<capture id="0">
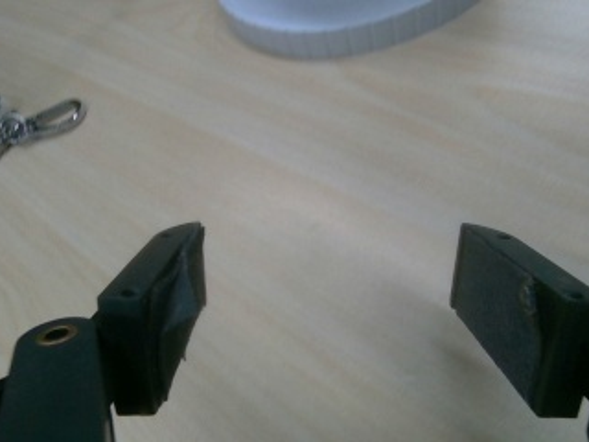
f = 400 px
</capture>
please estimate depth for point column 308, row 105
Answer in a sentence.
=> It's roughly 186 millimeters from the lens.
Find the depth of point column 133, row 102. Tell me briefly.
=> Roughly 224 millimeters from the viewpoint.
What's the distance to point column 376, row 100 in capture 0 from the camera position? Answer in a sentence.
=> The camera is 177 millimeters from point column 376, row 100 in capture 0.
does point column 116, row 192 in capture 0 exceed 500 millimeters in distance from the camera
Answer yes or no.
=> No.
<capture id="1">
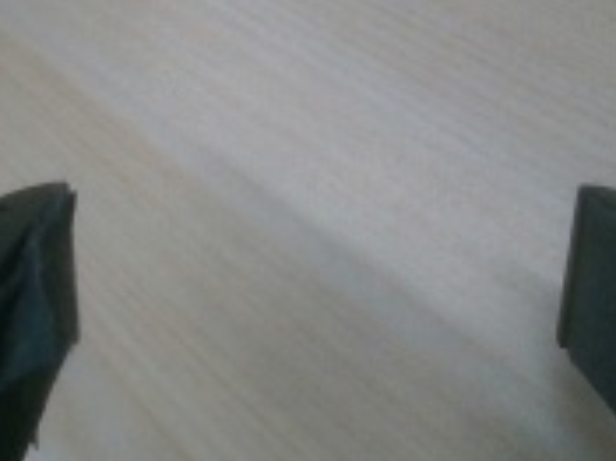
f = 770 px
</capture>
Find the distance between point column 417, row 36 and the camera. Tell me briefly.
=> Roughly 144 millimeters.
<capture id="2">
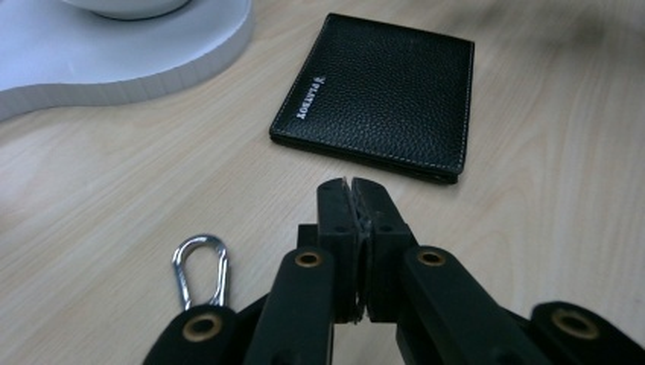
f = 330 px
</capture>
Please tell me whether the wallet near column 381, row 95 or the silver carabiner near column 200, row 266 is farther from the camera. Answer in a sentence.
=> The more distant is the wallet.
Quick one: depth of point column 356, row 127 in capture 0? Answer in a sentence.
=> Its depth is about 173 millimeters.
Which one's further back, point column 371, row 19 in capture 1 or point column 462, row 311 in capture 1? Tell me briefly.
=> Farther: point column 371, row 19 in capture 1
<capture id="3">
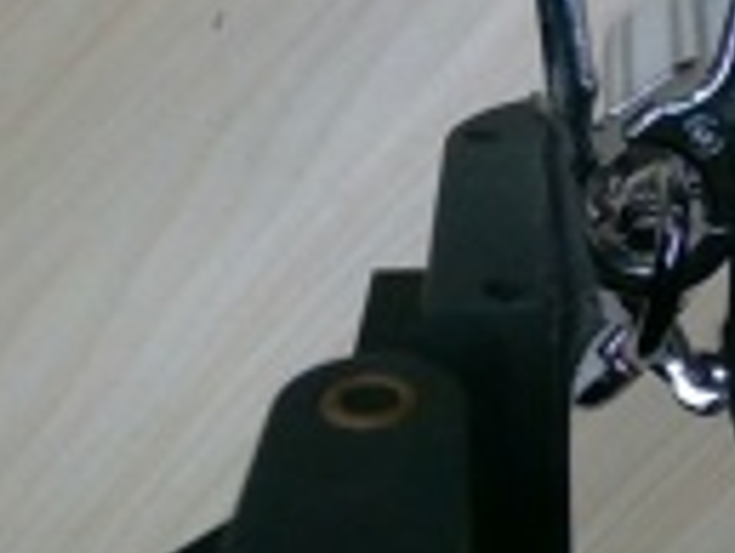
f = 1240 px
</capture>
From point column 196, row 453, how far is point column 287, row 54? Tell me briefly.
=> Looks like 111 millimeters.
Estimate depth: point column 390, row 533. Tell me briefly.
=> 64 millimeters, roughly.
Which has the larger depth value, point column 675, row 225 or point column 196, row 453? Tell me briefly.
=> Farther: point column 196, row 453
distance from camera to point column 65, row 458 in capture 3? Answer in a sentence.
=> It's roughly 364 millimeters from the lens.
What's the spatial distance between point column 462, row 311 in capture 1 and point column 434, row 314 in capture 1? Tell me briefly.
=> Estimated: 4 millimeters.
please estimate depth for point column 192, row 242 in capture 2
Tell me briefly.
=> 140 millimeters.
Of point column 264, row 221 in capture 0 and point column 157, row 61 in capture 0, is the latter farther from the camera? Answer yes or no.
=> Yes.
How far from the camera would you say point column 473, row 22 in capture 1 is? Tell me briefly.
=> 142 millimeters.
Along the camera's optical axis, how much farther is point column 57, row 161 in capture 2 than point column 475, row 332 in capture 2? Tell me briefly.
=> By about 114 millimeters.
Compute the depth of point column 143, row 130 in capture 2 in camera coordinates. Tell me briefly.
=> Roughly 177 millimeters.
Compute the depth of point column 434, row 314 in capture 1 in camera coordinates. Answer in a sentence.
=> It's about 125 millimeters away.
